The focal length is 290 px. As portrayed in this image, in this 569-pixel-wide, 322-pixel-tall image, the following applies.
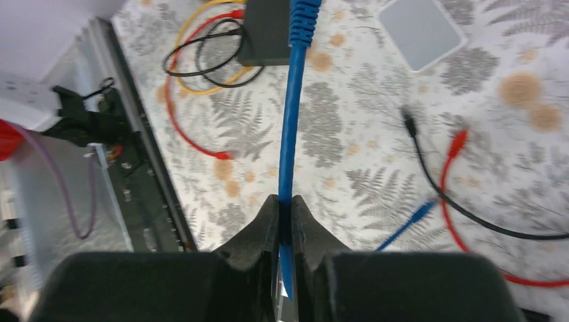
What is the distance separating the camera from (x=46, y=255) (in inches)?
28.13

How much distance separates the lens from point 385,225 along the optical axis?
0.387 m

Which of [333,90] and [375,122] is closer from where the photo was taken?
[375,122]

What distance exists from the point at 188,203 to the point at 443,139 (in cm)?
42.7

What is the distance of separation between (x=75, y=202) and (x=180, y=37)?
45.6cm

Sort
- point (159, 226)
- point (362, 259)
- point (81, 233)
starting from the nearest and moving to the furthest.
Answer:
point (362, 259) < point (159, 226) < point (81, 233)

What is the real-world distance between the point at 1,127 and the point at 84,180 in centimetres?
31.4

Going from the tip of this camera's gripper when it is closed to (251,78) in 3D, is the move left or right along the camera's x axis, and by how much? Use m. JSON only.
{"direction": "left", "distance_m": 0.059}

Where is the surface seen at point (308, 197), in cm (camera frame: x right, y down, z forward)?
(3.1, 5.0, 43.5)

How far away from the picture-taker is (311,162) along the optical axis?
17.22 inches

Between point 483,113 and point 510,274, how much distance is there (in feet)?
0.619

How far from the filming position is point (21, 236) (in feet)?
2.522

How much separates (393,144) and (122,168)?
0.538 meters

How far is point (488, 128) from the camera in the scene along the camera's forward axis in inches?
13.56

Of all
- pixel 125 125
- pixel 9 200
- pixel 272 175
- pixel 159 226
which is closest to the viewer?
pixel 272 175

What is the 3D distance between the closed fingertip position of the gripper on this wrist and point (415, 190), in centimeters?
28.0

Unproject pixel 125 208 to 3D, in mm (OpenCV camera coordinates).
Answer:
(-337, 91, 599)

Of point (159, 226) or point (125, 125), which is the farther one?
point (125, 125)

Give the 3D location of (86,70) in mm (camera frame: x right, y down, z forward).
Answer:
(-484, -227, 692)

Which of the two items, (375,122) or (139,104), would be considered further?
(139,104)

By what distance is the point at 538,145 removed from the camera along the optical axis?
32.3 cm

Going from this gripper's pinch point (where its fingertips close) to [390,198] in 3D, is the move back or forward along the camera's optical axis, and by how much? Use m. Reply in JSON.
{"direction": "forward", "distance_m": 0.237}

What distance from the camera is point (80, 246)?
0.658 meters

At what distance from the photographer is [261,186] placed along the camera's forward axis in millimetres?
470

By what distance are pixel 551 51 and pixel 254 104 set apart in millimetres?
388

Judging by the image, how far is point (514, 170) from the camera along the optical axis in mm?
331

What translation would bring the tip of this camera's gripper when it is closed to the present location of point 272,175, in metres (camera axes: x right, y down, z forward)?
(-0.023, -0.001, 0.314)
